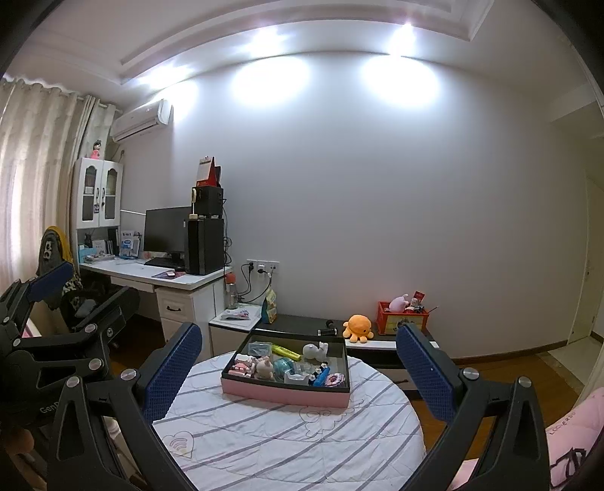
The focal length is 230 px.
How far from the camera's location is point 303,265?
1.616 m

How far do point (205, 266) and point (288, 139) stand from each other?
41.71 inches

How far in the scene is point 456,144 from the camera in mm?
1279

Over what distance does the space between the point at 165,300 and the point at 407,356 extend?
145.1 cm

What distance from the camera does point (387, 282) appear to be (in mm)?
1519

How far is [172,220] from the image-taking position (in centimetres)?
160.8

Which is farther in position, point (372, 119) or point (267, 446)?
point (372, 119)

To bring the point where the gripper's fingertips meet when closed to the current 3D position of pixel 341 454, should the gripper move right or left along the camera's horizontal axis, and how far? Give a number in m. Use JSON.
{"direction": "right", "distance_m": 0.073}

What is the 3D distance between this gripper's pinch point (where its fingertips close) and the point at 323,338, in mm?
545

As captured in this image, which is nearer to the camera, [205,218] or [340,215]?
[205,218]

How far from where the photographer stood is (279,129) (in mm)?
1521

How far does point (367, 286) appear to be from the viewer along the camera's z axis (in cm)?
154.9

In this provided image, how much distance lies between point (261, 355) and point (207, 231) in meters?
1.084

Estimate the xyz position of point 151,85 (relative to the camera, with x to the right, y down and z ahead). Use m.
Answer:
(-1.527, -1.825, 1.559)

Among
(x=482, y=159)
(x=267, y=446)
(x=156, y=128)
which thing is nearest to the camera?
(x=267, y=446)

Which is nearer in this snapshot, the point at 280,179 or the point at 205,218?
the point at 205,218

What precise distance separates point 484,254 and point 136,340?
3.054 meters

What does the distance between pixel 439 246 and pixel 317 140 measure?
1.140 metres

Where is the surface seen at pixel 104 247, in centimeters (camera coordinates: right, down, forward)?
(-205.9, -12.7, 186.4)

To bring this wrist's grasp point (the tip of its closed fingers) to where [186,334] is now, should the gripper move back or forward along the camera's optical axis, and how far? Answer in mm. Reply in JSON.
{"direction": "back", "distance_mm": 31}

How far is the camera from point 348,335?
1.318 m

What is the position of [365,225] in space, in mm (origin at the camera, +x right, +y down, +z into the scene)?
(458, -225, 1501)

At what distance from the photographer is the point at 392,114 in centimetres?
135.0

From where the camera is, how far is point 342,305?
5.244 ft

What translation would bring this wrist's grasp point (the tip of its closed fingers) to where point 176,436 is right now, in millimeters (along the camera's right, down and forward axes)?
(-217, 282, 155)

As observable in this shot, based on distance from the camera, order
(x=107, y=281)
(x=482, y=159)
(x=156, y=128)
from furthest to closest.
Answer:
(x=156, y=128), (x=107, y=281), (x=482, y=159)

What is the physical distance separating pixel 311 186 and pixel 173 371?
5.111 ft
